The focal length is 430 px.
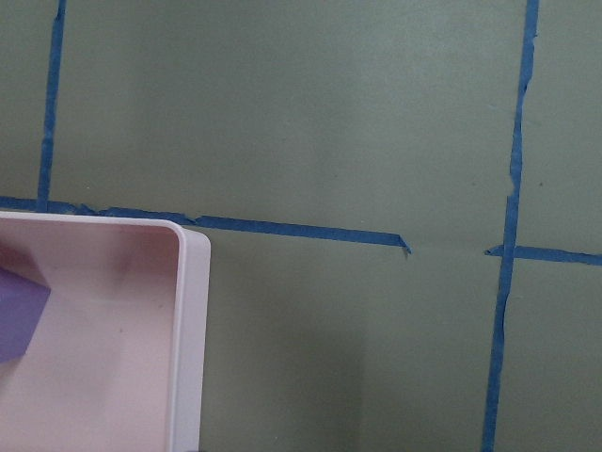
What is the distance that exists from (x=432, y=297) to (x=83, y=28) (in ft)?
1.236

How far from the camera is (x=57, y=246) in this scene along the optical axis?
0.374 m

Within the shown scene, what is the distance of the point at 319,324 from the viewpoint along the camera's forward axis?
0.367m

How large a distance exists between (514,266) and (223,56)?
301 mm

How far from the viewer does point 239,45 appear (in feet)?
1.216

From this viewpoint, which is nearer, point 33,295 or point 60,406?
point 33,295

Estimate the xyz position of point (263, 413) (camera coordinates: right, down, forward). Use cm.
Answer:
(-3.2, 16.0, 36.8)

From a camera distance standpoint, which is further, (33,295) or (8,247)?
(8,247)

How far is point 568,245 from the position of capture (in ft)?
1.178

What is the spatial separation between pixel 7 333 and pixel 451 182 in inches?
14.77

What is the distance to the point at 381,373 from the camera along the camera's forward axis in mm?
365

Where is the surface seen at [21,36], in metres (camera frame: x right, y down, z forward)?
(-0.246, -0.165, 0.378)

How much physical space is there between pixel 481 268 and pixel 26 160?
0.399 metres

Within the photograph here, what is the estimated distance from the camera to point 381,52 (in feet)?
1.200

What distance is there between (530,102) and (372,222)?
0.164 m

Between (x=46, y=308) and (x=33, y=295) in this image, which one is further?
(x=46, y=308)

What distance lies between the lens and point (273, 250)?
368 millimetres

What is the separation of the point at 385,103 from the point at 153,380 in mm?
306

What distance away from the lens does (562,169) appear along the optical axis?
359mm

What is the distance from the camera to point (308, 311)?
1.204 ft

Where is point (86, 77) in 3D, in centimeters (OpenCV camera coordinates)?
(-18.7, -12.7, 37.5)
